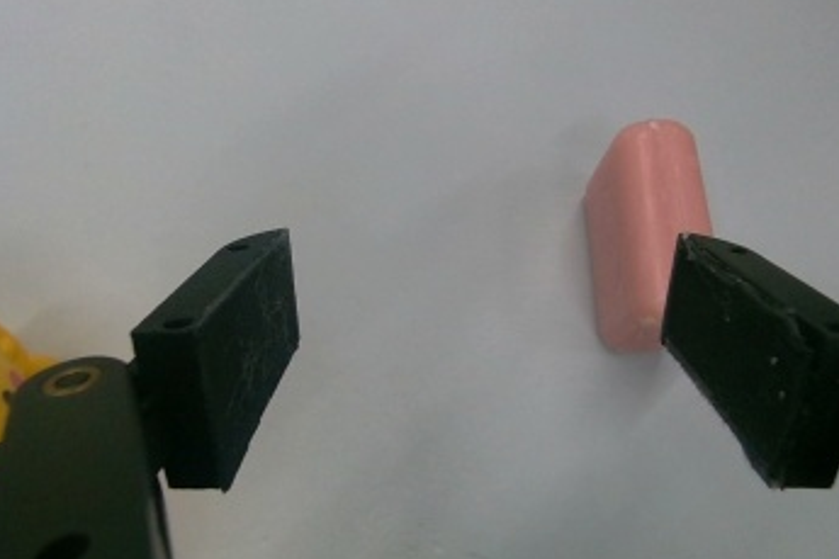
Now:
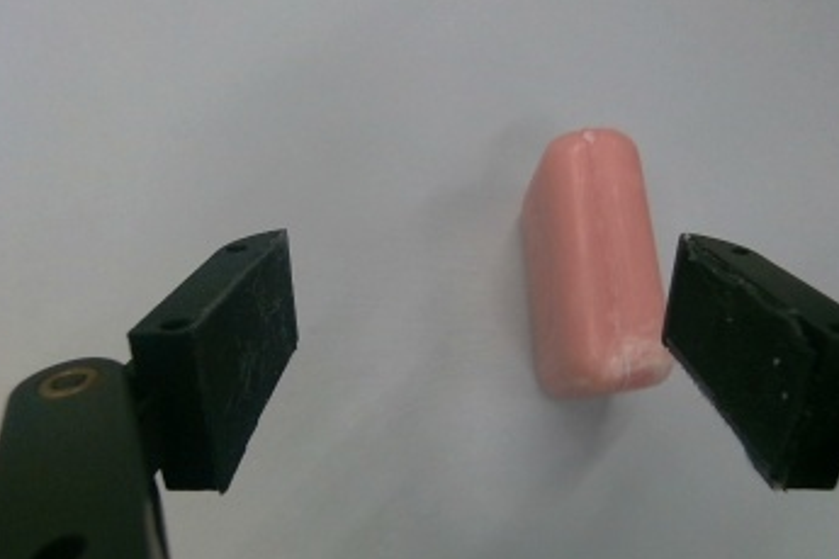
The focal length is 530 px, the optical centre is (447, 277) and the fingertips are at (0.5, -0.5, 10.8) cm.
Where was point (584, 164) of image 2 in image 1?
[650, 147]
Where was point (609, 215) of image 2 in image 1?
[671, 188]
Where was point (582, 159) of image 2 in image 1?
[648, 143]
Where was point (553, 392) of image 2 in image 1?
[613, 344]
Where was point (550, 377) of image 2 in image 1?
[611, 330]
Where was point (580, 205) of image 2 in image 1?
[647, 179]
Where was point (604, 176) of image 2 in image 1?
[667, 157]
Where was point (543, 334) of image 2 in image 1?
[607, 292]
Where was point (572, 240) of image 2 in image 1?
[641, 207]
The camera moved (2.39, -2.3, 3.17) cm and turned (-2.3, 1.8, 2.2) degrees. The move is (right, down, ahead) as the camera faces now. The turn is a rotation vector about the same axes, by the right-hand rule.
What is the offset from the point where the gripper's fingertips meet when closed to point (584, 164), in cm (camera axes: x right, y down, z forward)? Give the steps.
Match in image 1: (650, 147)
Lens distortion: small
With the camera's turn undone = (650, 147) rotated by (2.3, -1.8, -2.2) degrees = (628, 118)
Shift in y = 118 − 164 = -46 px
Pixels from centre = 118 − 277 = -159 px
Depth = (focal length × move down − pixels from centre × move ahead) / shift = (530 × (-2.3) − (-159) × 3.17) / (-46) = (-1219 − (-504.03)) / (-46) = -714.97 / (-46) = 15.5 cm
Right of the camera = (x − centre x) × depth / focal length = (584 − 447) × 15.5 / 530 = 4.0 cm
Down from the camera = (y − centre y) × depth / focal length = (164 − 277) × 15.5 / 530 = -3.3 cm
From the fingertips = (right, down, depth) − fingertips = (4.0, -3.3, 15.5) − (0.5, -0.5, 10.8) = (3.5, -2.8, 4.7) cm
Between the fingers? no
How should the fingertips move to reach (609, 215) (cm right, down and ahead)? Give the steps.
Match in image 1: (671, 188)
Lens distortion: small
With the camera's turn undone = (671, 188) rotated by (2.3, -1.8, -2.2) degrees = (649, 159)
Shift in y = 159 − 215 = -56 px
Pixels from centre = 159 − 277 = -118 px
Depth = (focal length × move down − pixels from centre × move ahead) / shift = (530 × (-2.3) − (-118) × 3.17) / (-56) = (-1219 − (-374.06)) / (-56) = -844.94 / (-56) = 15.1 cm
Right of the camera = (x − centre x) × depth / focal length = (609 − 447) × 15.1 / 530 = 4.6 cm
Down from the camera = (y − centre y) × depth / focal length = (215 − 277) × 15.1 / 530 = -1.8 cm
From the fingertips = (right, down, depth) − fingertips = (4.6, -1.8, 15.1) − (0.5, -0.5, 10.8) = (4.1, -1.3, 4.3) cm
Between the fingers? no
